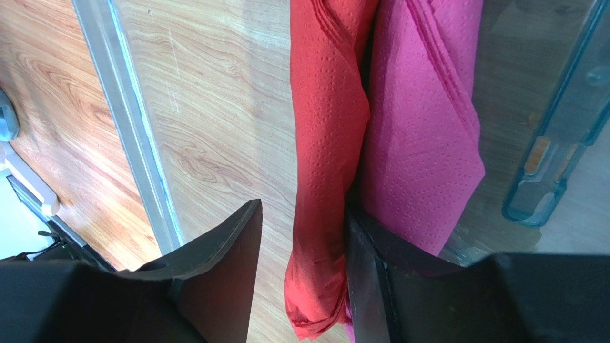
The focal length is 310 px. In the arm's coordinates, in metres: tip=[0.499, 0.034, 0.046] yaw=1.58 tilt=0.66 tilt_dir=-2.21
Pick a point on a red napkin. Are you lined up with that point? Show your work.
Red napkin: pixel (325, 122)
Spot straight below the gripper: (326, 181)
Offset right in the picture ~ 0.022 m
Offset up in the picture ~ 0.052 m
Picture right, in the arm's axes = (cos(yaw), sin(yaw)) = (cos(1.58), sin(1.58)) = (-0.009, 1.000)
Picture up, in the arm's axes = (-sin(yaw), cos(yaw)) = (-1.000, -0.009)
Move = offset right * picture right + offset up * picture up = 0.022 * (-0.009, 1.000) + 0.052 * (-1.000, -0.009) = (-0.052, 0.022) m
Goal = tip + move = (0.499, 0.034) + (-0.052, 0.022) = (0.447, 0.056) m
Distance to move = sqrt((-0.052)**2 + 0.022**2) = 0.056 m
Lined up (within 0.02 m)? 0.056 >= 0.02, so no
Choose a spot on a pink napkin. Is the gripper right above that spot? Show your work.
Pink napkin: pixel (422, 129)
Spot straight below the gripper: (326, 181)
Offset right in the picture ~ 0.051 m
Offset up in the picture ~ 0.052 m
Picture right, in the arm's axes = (cos(yaw), sin(yaw)) = (cos(1.58), sin(1.58)) = (-0.009, 1.000)
Picture up, in the arm's axes = (-sin(yaw), cos(yaw)) = (-1.000, -0.009)
Move = offset right * picture right + offset up * picture up = 0.051 * (-0.009, 1.000) + 0.052 * (-1.000, -0.009) = (-0.052, 0.051) m
Goal = tip + move = (0.499, 0.034) + (-0.052, 0.051) = (0.447, 0.085) m
Distance to move = sqrt((-0.052)**2 + 0.051**2) = 0.073 m
Lined up (within 0.02 m)? 0.073 >= 0.02, so no
